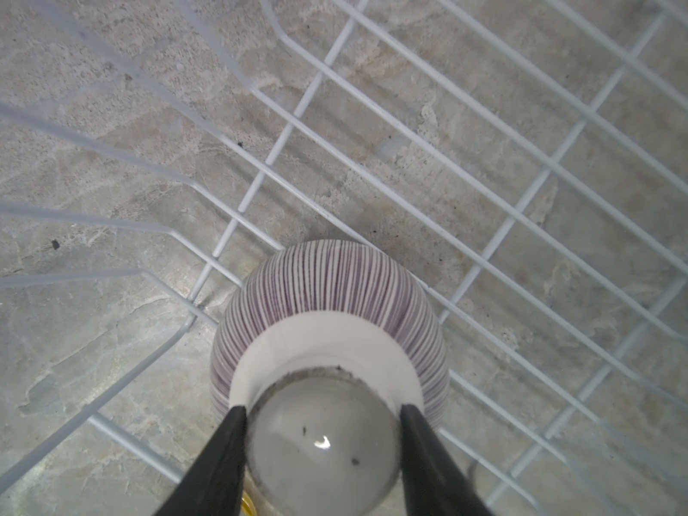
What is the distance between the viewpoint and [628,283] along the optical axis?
0.17m

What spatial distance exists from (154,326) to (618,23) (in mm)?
294

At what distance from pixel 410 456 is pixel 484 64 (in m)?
0.17

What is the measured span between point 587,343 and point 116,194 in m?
0.28

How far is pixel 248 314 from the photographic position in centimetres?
10.7

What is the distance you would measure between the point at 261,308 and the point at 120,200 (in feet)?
0.40

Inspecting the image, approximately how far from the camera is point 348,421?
0.09 metres

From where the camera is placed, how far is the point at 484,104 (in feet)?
0.52

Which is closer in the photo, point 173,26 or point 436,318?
point 436,318

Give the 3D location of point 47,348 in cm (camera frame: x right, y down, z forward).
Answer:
(-18.7, 5.4, 16.8)

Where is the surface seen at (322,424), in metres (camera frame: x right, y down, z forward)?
(-0.007, 0.046, 0.086)

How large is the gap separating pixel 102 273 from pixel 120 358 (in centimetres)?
5.1

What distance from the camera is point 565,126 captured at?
0.16 m

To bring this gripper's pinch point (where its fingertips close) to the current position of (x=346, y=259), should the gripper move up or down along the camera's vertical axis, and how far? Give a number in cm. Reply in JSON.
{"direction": "up", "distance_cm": 5.0}

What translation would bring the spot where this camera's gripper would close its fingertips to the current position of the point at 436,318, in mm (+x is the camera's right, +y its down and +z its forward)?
(46, -27, 29)

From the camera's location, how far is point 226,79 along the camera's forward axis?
153 millimetres

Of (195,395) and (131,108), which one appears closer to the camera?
(131,108)

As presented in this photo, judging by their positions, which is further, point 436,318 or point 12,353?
point 12,353

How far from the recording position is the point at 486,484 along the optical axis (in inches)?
7.29

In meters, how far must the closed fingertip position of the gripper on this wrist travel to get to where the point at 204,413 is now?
0.12

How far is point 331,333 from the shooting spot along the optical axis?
98mm

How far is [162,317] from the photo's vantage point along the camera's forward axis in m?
0.17

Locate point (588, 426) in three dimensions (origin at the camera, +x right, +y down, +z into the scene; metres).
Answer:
(0.143, 0.093, 0.183)

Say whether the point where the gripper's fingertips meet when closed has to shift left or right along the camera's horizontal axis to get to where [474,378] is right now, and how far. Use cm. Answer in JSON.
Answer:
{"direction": "right", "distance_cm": 8.4}

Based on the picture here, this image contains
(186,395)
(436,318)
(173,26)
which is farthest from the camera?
(186,395)

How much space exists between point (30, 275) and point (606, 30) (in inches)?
13.55

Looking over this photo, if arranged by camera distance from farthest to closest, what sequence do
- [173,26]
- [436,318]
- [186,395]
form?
1. [186,395]
2. [173,26]
3. [436,318]
